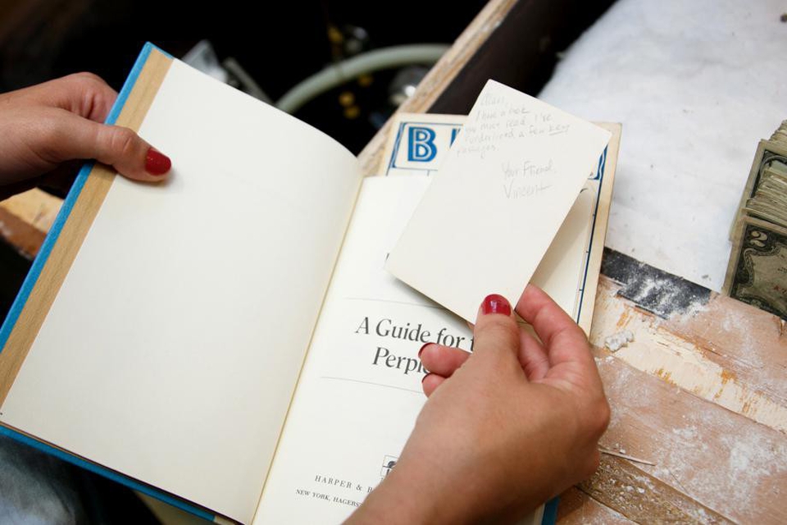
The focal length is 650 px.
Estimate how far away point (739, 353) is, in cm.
31.3
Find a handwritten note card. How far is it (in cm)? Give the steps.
Position in the image: (496, 200)
Edges: (430, 297), (558, 110)
Span in pixels = √((558 − 430)² + (297 − 110)²) = 227 px
Real span ≈ 10.9 cm
Depth = focal length × real span ÷ span in pixels = 650 × 10.9 ÷ 227 = 31.2 cm
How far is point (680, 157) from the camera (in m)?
0.376
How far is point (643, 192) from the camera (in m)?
0.369
